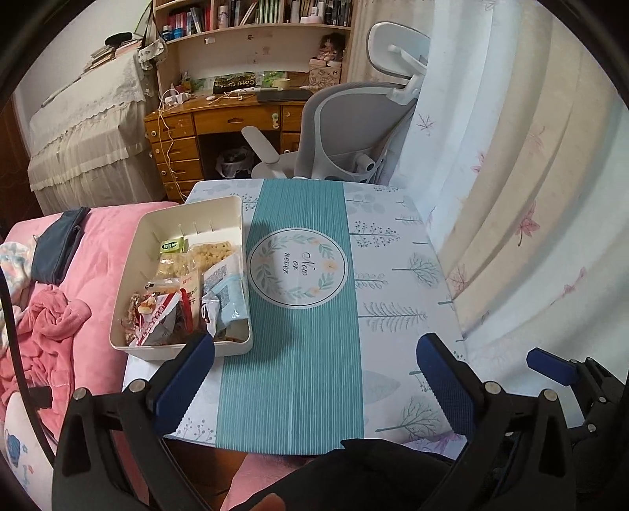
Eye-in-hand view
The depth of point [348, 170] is 82.3 centimeters.
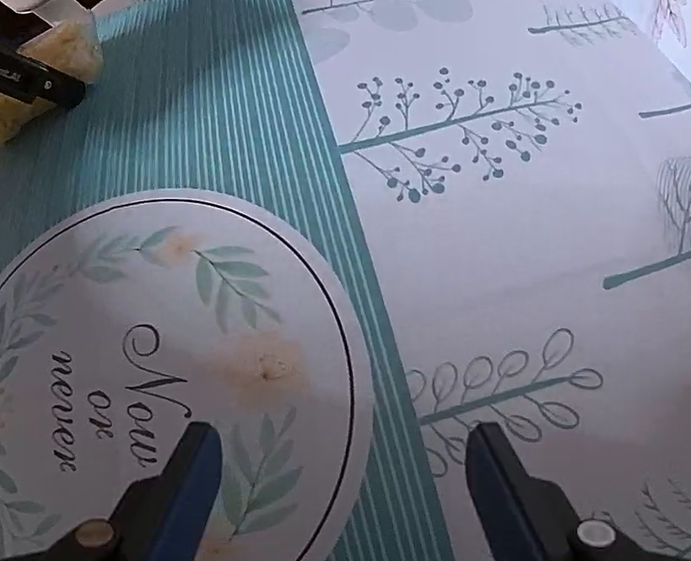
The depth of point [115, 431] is 18.1 centimeters.
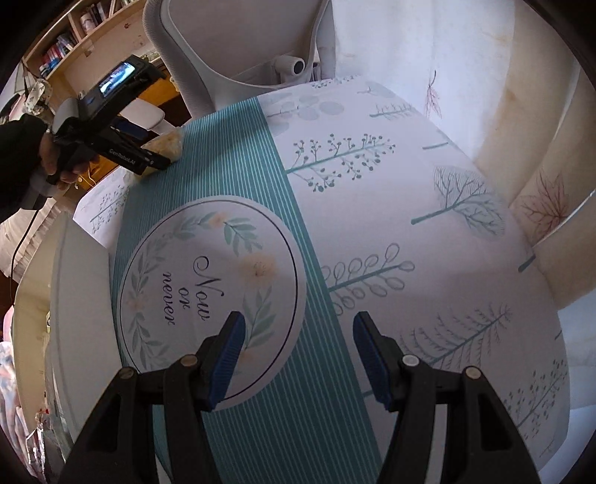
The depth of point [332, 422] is 12.6 centimeters.
